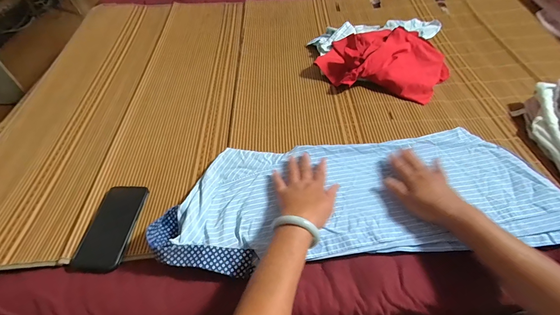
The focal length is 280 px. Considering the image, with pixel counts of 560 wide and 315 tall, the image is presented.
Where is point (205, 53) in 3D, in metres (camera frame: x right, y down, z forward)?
(-0.232, -0.324, 0.879)

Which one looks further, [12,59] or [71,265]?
[12,59]

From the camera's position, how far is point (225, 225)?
493mm

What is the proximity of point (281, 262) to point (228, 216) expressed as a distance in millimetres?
159

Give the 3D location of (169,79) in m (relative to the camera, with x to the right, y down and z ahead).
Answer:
(-0.309, -0.220, 0.791)

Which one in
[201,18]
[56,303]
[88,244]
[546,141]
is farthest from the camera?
[201,18]

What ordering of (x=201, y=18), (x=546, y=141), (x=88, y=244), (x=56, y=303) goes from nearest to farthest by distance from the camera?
(x=56, y=303), (x=88, y=244), (x=546, y=141), (x=201, y=18)

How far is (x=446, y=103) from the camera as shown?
688mm

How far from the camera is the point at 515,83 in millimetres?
719

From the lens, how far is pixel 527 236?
1.509 ft

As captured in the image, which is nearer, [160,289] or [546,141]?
[160,289]

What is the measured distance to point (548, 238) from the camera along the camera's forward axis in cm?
45.1

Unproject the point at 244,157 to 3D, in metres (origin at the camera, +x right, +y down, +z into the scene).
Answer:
(-0.075, 0.000, 0.594)

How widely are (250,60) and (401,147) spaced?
509mm

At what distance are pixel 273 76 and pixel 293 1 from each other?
18.13 inches

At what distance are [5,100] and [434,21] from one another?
6.046ft

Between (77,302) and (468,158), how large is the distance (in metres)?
0.743

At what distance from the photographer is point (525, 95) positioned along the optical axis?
66.1 centimetres

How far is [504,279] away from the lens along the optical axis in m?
0.385

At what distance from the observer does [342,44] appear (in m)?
0.801

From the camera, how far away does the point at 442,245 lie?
0.460m

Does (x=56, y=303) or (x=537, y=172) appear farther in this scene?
(x=537, y=172)

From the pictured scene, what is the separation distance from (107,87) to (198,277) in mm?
594
